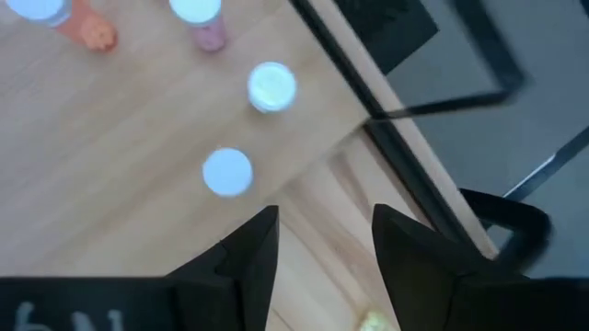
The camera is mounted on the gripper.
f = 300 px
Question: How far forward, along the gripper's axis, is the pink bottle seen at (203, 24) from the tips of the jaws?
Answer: around 80 mm

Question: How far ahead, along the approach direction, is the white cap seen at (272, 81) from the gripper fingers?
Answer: around 73 mm

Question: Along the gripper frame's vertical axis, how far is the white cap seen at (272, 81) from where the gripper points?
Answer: up by 42 mm

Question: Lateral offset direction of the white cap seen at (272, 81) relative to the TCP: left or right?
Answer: left

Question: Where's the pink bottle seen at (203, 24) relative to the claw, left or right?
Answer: left

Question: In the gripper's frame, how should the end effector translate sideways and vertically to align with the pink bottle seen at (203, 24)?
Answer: left by 63 mm, up by 71 mm

